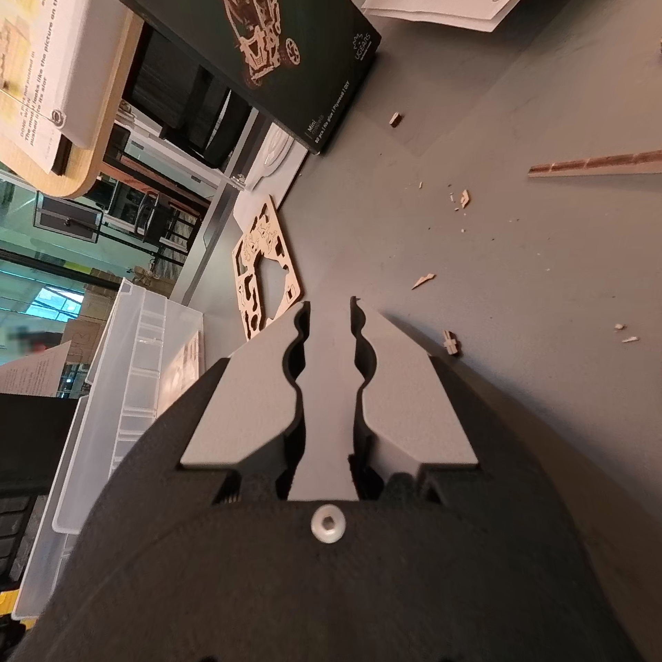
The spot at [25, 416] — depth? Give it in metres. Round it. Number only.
0.41

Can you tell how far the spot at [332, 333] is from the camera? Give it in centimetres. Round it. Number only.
18

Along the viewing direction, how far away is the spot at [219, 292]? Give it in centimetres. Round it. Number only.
38

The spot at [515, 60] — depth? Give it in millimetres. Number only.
132

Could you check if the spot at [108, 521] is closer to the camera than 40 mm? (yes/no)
No

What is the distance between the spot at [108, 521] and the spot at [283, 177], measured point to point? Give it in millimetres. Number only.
327

